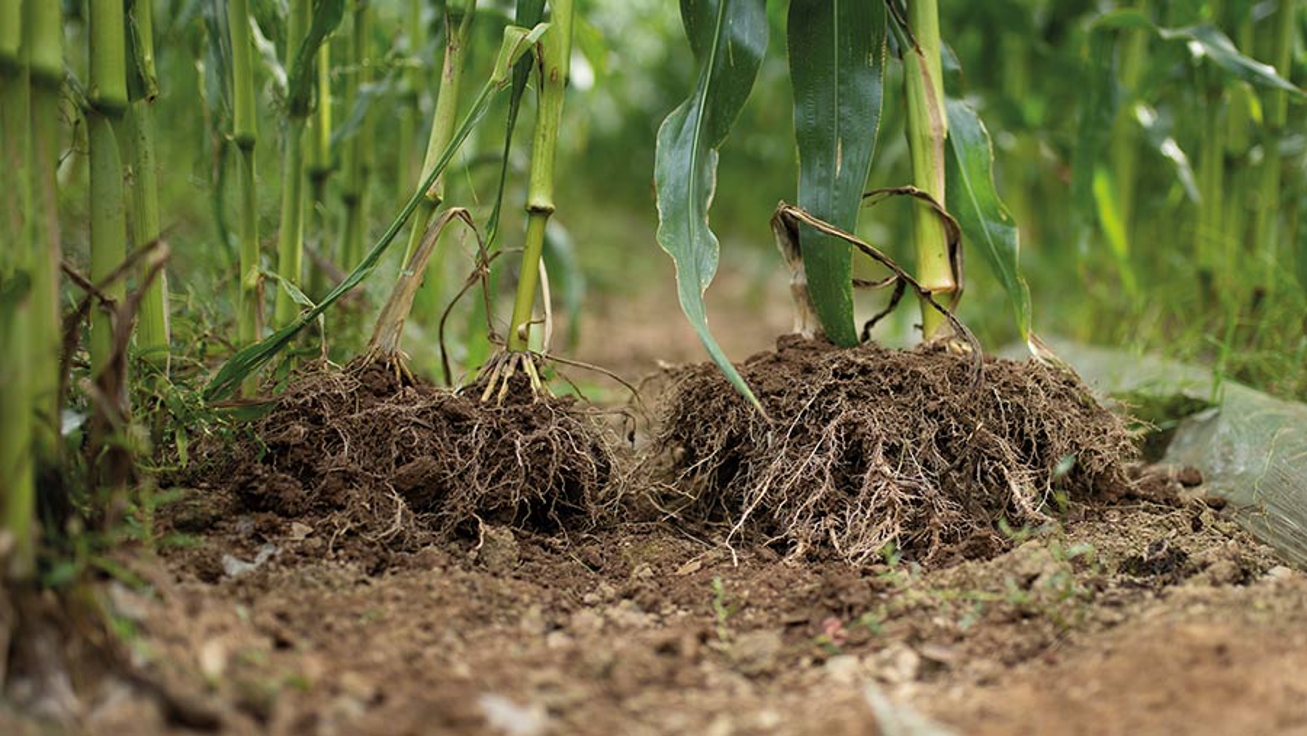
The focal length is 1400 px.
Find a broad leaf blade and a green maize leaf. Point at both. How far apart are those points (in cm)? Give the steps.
Broad leaf blade: pixel (985, 206), depth ≈ 85.6 cm
Green maize leaf: pixel (385, 241), depth ≈ 73.7 cm
Difference in the image plane ≈ 34.5 cm
Depth difference = 85.6 - 73.7 = 11.9 cm
Straight-line distance = √(difference in the image plane² + depth difference²) = √(34.5² + 11.9²) = 36.5 cm
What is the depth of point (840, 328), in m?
0.819
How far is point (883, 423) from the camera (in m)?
0.776
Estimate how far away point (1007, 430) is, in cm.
78.5
